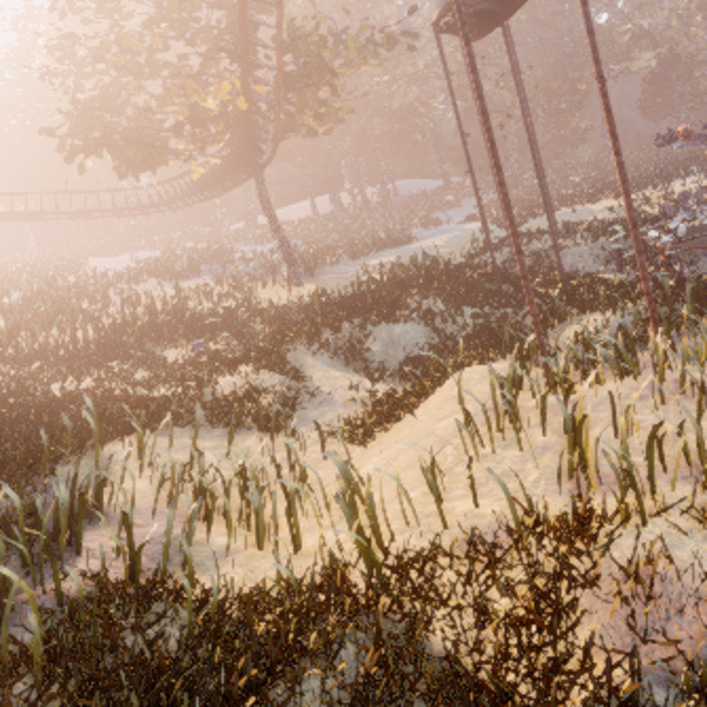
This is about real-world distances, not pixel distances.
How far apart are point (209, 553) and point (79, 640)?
2.65 metres

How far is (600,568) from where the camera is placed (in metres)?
6.78

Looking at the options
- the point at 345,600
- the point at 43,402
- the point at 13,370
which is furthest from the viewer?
the point at 13,370

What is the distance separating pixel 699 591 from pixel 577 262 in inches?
852

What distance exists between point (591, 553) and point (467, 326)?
14.3 metres

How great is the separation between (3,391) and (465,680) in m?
17.3

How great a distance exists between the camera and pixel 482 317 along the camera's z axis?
21.7 m

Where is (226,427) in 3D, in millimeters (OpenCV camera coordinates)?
(-2855, 1582, 15624)

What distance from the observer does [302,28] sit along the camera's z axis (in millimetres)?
27796

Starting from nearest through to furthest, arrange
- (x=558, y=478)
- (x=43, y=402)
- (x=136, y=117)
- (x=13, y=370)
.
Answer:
1. (x=558, y=478)
2. (x=43, y=402)
3. (x=13, y=370)
4. (x=136, y=117)

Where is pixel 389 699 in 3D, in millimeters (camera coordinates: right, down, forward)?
(333, 3087, 6492)

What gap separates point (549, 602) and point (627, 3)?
79334 millimetres

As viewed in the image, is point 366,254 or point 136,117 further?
point 366,254

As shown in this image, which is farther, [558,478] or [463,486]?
[463,486]

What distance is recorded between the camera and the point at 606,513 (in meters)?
7.33

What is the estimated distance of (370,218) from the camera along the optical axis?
6490 centimetres

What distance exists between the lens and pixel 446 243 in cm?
3868

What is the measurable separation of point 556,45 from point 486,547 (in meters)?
75.1

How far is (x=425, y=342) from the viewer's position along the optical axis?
20.3 meters

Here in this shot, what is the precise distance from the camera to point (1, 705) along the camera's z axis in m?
6.29

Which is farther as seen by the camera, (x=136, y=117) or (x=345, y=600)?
(x=136, y=117)

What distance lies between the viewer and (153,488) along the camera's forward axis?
40.7 feet

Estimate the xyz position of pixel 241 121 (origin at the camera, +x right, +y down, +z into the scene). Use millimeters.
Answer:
(-5067, -10649, 29798)
